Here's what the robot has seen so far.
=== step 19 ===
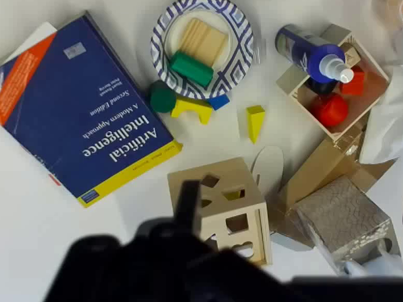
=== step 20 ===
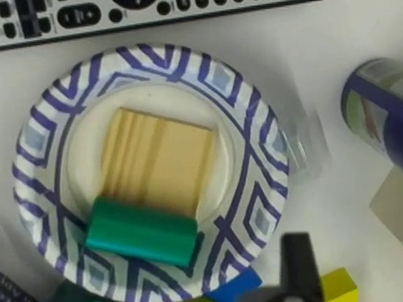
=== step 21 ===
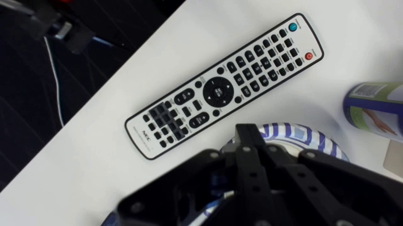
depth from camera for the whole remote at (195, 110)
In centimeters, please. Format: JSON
{"estimate_cm": 23.2}

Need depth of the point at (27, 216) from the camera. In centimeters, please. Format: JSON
{"estimate_cm": 27.3}

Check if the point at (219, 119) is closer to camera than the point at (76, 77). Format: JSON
{"estimate": true}

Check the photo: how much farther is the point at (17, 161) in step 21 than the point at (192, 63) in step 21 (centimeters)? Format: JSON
{"estimate_cm": 86.9}

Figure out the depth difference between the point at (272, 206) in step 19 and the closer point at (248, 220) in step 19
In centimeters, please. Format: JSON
{"estimate_cm": 16.2}

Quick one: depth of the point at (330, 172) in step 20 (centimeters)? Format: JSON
{"estimate_cm": 40.0}

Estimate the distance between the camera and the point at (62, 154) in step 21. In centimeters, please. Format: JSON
{"estimate_cm": 25.8}

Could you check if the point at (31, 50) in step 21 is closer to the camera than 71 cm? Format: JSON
{"estimate": false}

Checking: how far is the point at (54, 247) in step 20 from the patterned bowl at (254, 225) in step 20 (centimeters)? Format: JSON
{"estimate_cm": 11.4}

